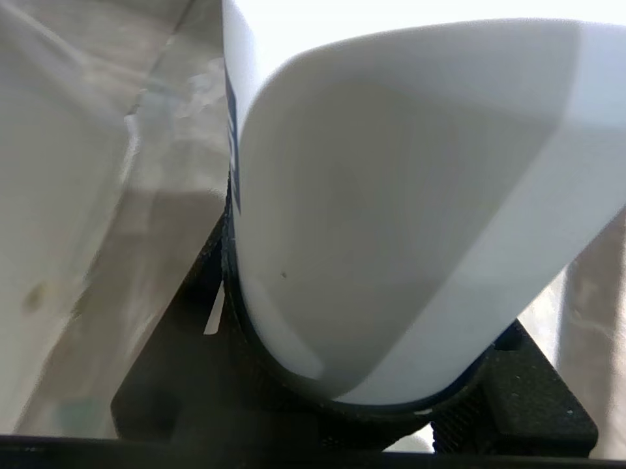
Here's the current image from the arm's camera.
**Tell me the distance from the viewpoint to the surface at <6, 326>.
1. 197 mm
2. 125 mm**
1. 197 mm

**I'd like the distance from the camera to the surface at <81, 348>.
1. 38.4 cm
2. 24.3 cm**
2. 24.3 cm

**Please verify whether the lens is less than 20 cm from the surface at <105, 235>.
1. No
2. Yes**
1. No

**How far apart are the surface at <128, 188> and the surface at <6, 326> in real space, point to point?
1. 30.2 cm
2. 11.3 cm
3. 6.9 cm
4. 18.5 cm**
2. 11.3 cm

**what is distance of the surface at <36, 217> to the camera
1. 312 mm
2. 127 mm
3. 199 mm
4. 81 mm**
3. 199 mm

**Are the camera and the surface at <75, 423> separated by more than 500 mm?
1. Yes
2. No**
2. No

